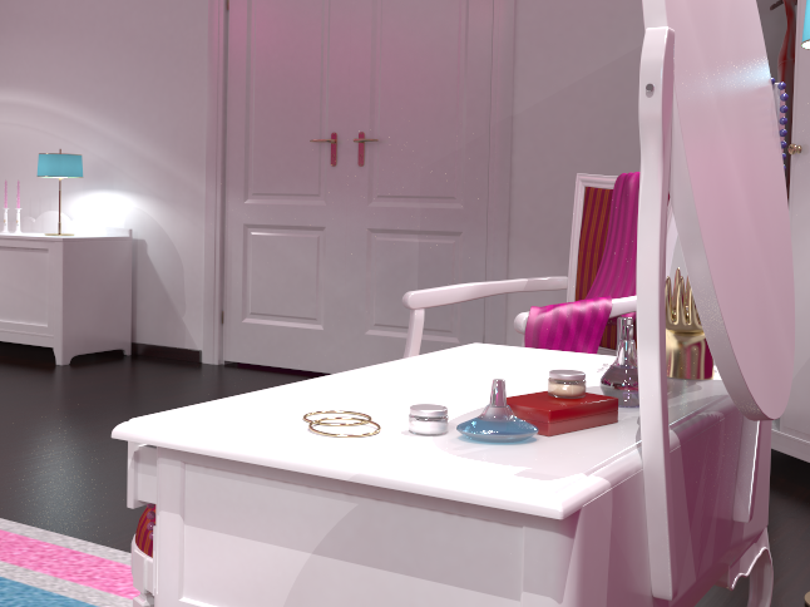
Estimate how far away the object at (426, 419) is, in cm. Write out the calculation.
Edges: (409, 419), (447, 419)
True span ≈ 3.9 cm
Span in the image = 447 - 409 = 38 px
Focal length ≈ 1110 px
Distance = focal length · true span / span in the image = 1110 · 3.9 / 38 = 113.9 cm
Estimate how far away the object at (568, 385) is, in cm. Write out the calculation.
Edges: (548, 383), (585, 383)
True span ≈ 4.0 cm
Span in the image = 585 - 548 = 37 px
Distance = focal length · true span / span in the image = 1110 · 4.0 / 37 = 120.0 cm
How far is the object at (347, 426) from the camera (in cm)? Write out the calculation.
Edges: (308, 425), (379, 425)
True span ≈ 7.1 cm
Span in the image = 379 - 308 = 71 px
Distance = focal length · true span / span in the image = 1110 · 7.1 / 71 = 111.0 cm
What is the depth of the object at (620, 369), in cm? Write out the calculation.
Edges: (620, 317), (622, 406)
True span ≈ 10.4 cm
Span in the image = √((622 - 620)² + (406 - 317)²) = 89 px
Distance = focal length · true span / span in the image = 1110 · 10.4 / 89 = 129.7 cm
